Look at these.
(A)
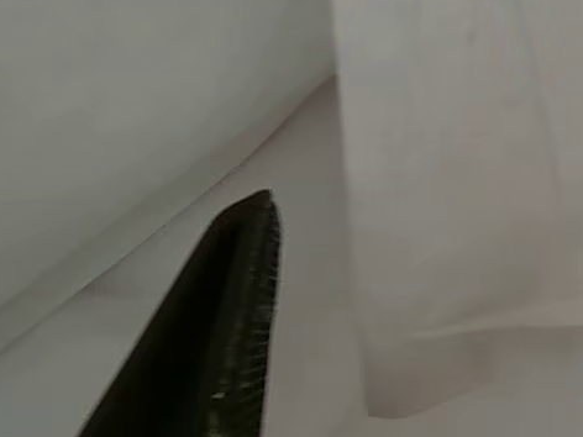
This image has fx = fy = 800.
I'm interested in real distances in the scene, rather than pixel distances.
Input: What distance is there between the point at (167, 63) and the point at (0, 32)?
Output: Straight line: 41 mm.
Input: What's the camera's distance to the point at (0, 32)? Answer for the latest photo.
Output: Estimated at 202 mm.
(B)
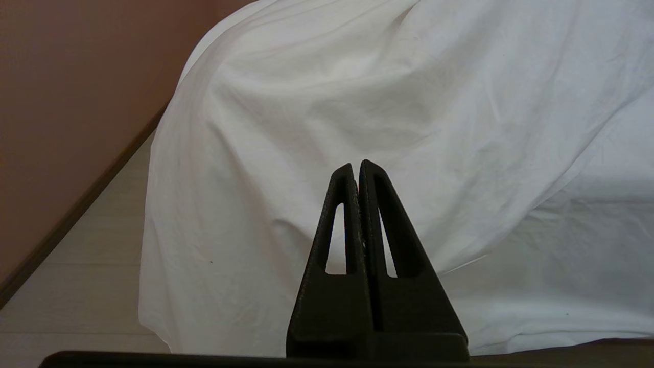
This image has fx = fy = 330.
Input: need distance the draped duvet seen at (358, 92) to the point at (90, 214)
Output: Looks like 1351 mm.
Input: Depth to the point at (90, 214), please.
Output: 1245 mm from the camera.
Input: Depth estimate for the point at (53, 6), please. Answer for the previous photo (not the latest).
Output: The point at (53, 6) sits about 205 mm away.
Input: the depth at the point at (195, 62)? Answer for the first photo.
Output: 229 mm from the camera.
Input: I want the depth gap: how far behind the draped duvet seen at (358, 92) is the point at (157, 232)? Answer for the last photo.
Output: Looks like 71 mm.
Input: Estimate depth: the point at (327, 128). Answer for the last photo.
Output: 275 mm.
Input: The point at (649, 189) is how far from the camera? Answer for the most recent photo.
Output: About 337 mm.
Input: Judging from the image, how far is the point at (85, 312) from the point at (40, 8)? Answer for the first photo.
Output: It comes to 105 mm.
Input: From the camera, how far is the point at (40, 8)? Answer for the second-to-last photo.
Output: 204 mm from the camera.
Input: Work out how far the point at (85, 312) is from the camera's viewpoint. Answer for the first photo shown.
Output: Looks like 270 mm.
